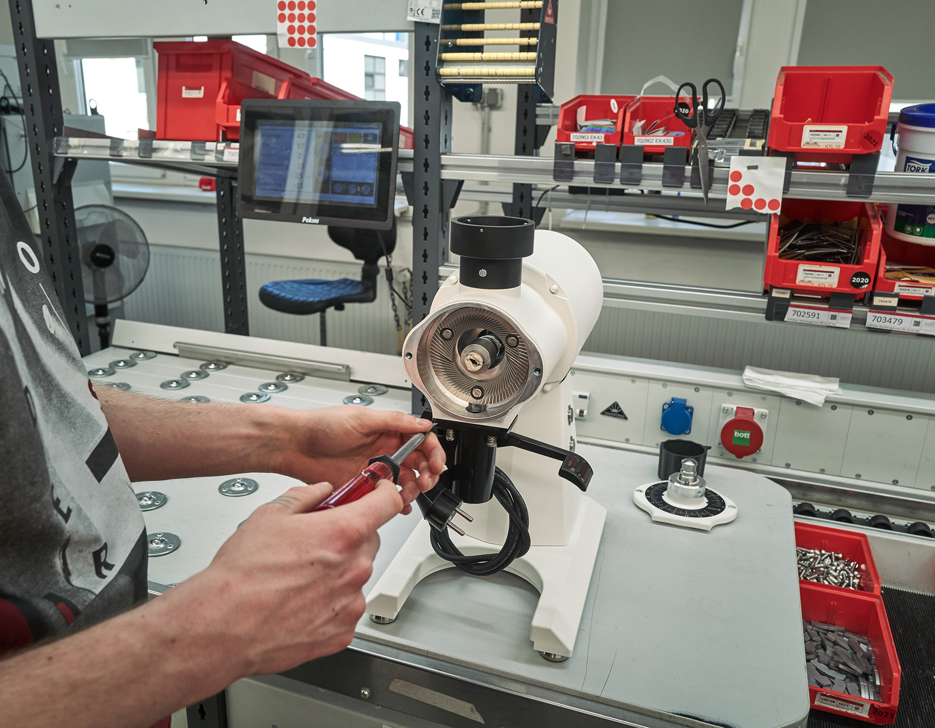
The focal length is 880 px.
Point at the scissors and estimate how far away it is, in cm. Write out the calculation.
Pixel: (701, 121)
Edges: (693, 83), (706, 204)
Span in the image = √((706 - 693)² + (204 - 83)²) = 122 px
Actual span ≈ 21.0 cm
Depth = focal length · actual span / span in the image = 880 · 21.0 / 122 = 151.5 cm
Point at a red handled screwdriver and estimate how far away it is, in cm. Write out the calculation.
Pixel: (372, 476)
Edges: (314, 510), (426, 433)
Span in the image = √((426 - 314)² + (510 - 433)²) = 136 px
Actual span ≈ 14.4 cm
Depth = focal length · actual span / span in the image = 880 · 14.4 / 136 = 93.2 cm
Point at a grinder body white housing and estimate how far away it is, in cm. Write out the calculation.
Pixel: (539, 417)
Edges: (535, 645), (542, 230)
Span in the image = √((542 - 535)² + (645 - 230)²) = 415 px
Actual span ≈ 55.0 cm
Depth = focal length · actual span / span in the image = 880 · 55.0 / 415 = 116.6 cm
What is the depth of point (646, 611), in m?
1.17
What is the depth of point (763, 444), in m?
1.72
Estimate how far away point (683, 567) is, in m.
1.26
